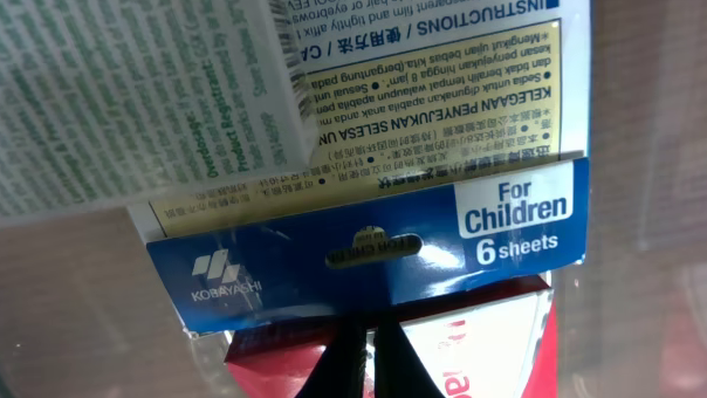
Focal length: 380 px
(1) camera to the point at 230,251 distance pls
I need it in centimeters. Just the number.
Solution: 8.5
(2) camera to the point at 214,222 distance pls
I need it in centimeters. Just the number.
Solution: 8.3
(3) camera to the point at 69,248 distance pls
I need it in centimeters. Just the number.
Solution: 12.0
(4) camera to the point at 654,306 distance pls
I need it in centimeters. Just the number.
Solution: 13.3
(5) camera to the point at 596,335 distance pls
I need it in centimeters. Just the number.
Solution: 13.7
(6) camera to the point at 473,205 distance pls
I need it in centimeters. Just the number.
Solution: 8.2
